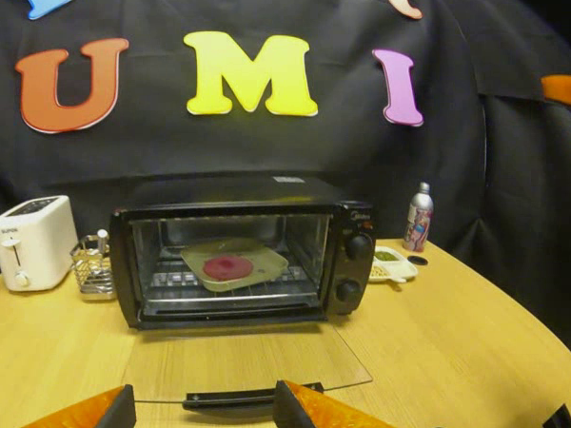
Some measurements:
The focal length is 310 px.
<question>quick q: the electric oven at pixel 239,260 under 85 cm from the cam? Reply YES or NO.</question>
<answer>YES</answer>
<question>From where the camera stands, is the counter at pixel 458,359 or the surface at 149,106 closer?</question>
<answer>The counter at pixel 458,359 is closest.</answer>
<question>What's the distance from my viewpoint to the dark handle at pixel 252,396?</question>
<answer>Estimated at 22 cm.</answer>
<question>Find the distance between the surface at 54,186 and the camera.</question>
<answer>Its depth is about 59 cm.</answer>
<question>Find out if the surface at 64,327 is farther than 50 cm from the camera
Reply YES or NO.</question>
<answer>NO</answer>
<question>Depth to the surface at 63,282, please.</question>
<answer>44 cm.</answer>
